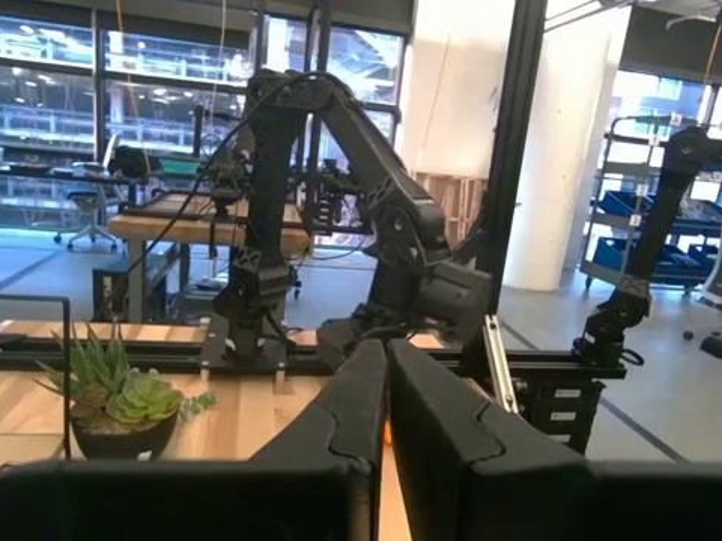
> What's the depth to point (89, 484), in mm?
I'd estimate 33 mm.
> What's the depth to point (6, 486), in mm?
I'd estimate 33 mm.
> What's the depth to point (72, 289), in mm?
I'd estimate 3105 mm.
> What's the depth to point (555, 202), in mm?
I'd estimate 3921 mm.
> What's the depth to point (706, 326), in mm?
I'd estimate 4105 mm.
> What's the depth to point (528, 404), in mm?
I'd estimate 810 mm.
